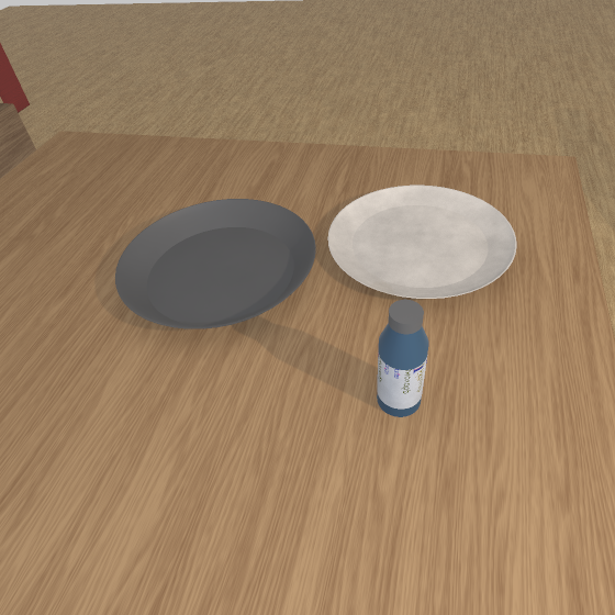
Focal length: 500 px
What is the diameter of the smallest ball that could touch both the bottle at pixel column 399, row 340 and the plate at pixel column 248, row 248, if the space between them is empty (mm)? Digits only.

153

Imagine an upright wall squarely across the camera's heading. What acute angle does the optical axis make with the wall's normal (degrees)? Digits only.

45

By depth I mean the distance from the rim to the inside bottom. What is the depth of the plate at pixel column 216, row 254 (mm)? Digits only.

30

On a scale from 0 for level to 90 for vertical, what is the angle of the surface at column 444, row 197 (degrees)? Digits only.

23

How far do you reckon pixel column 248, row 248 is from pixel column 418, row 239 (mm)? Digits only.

244

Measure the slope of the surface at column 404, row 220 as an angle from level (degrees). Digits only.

0

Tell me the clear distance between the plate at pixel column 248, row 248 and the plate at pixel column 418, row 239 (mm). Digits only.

23

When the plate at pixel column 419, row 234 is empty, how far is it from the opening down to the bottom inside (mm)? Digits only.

14

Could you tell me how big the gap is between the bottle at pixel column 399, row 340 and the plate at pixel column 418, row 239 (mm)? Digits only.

112

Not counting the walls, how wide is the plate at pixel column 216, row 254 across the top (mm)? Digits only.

267

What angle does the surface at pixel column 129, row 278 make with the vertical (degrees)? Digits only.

47

